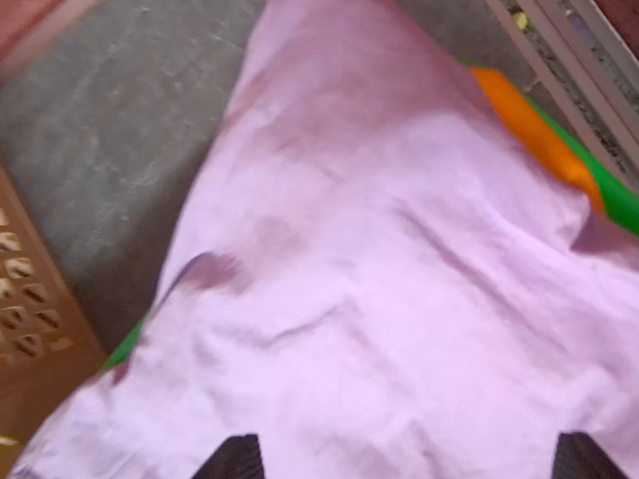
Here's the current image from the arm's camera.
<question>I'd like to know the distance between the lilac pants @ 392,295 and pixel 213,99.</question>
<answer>0.232 m.</answer>
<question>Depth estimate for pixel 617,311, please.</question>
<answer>0.158 m.</answer>
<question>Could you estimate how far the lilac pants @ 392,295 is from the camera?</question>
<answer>0.180 m.</answer>
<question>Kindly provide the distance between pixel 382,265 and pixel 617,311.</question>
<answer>0.088 m.</answer>
